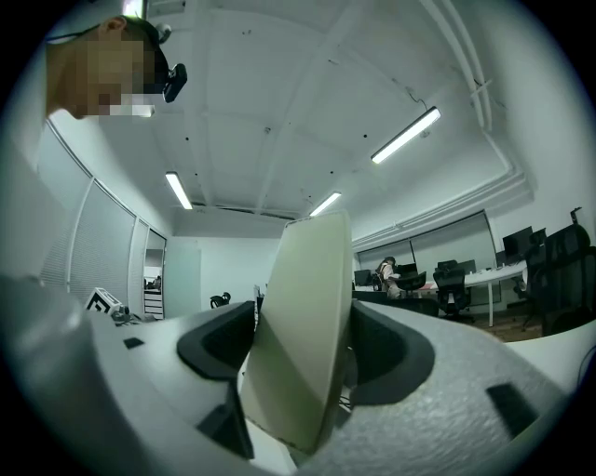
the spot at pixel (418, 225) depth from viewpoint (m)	2.39
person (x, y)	(384, 272)
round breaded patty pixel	no round breaded patty in view
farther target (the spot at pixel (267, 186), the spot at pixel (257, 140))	spot at pixel (267, 186)
